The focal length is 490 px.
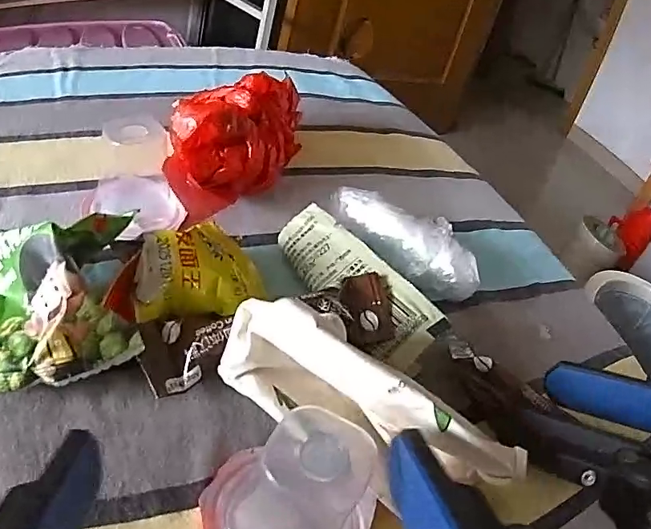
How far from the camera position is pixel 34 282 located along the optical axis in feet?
0.420

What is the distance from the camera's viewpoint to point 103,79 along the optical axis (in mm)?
300

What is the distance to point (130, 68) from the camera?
32.3 cm

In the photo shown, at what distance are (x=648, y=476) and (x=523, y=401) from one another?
6.4 centimetres

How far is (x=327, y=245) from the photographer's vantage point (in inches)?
7.82

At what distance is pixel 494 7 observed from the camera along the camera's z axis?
1.445 meters

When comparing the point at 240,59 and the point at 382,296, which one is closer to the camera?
the point at 382,296

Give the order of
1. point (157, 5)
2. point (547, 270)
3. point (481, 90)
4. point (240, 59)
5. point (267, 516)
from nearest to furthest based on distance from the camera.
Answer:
point (267, 516), point (547, 270), point (240, 59), point (157, 5), point (481, 90)

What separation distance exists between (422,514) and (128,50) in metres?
0.383

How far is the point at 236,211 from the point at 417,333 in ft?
0.341

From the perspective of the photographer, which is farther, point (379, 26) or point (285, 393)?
point (379, 26)

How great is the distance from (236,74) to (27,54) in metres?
0.167

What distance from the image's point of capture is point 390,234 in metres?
0.209

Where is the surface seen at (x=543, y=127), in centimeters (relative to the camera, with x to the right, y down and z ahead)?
(118.6, -74.3, 240.6)

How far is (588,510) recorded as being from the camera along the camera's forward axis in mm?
155

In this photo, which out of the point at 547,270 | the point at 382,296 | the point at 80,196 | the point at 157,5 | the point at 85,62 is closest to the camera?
the point at 382,296

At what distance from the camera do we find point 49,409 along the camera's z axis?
0.127m

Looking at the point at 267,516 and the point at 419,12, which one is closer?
the point at 267,516

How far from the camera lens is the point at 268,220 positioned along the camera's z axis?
226mm

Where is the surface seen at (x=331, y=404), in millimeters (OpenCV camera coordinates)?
(2, 37, 129)

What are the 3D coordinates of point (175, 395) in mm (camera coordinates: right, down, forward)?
(-46, 41, 146)

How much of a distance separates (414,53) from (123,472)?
151.3 centimetres

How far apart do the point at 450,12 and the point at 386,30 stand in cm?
26.1
